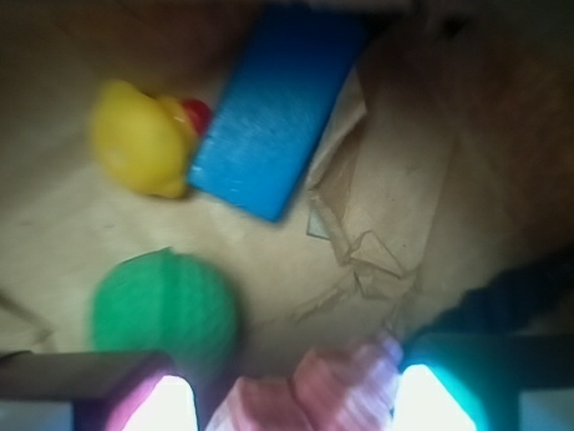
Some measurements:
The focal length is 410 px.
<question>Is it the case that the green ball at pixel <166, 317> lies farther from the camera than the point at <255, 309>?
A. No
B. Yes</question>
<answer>A</answer>
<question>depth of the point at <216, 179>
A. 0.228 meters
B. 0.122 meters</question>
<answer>B</answer>
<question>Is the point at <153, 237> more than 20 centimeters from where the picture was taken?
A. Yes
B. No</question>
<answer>B</answer>
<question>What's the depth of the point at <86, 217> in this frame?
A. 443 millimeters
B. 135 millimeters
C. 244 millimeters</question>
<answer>B</answer>
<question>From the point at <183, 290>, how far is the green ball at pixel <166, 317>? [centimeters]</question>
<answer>0.8 centimeters.</answer>
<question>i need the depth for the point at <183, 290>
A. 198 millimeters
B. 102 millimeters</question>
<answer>B</answer>
